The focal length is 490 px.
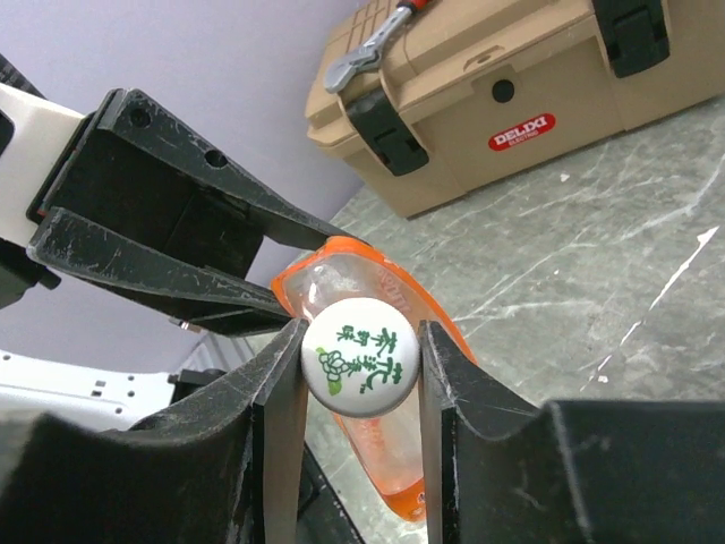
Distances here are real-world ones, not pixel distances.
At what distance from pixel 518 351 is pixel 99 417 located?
15.66 inches

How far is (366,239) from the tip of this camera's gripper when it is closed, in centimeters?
58.3

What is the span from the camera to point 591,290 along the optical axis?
46.5cm

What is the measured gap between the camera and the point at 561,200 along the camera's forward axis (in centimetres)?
55.1

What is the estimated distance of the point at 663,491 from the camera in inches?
1.14

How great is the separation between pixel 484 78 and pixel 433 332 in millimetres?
441

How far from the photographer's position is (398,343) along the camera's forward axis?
0.124m

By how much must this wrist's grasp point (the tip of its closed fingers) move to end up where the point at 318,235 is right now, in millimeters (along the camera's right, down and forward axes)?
(-22, -35, 73)

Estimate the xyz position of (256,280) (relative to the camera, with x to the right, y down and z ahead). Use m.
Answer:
(-0.172, 0.014, 0.817)

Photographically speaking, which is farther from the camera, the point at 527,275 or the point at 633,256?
the point at 527,275

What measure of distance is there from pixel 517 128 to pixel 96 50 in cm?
51.0

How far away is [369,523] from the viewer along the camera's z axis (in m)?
0.466

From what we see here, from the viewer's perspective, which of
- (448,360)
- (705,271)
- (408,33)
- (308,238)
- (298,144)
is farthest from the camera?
(298,144)

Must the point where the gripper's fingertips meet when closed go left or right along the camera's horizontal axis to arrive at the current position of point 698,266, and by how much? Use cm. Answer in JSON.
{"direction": "right", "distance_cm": 29.4}

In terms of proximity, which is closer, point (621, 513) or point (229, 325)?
point (621, 513)

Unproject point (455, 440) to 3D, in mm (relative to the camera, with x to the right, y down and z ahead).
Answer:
(14, 26, 75)

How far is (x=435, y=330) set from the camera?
130 millimetres

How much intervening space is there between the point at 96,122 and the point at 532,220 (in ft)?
1.537

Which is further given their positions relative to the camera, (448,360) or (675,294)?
(675,294)

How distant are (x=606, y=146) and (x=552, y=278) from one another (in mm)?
186

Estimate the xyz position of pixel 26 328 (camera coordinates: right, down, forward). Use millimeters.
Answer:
(-460, 77, 693)

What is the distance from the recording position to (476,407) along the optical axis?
0.079 metres

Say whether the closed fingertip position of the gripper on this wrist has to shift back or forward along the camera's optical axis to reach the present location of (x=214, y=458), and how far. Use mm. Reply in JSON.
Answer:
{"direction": "back", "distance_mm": 86}

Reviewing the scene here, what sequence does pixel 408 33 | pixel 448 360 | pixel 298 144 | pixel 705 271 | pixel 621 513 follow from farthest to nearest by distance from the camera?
pixel 298 144 → pixel 408 33 → pixel 705 271 → pixel 448 360 → pixel 621 513

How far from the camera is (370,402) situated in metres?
0.121

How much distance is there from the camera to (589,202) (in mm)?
526

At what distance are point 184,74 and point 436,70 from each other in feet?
1.153
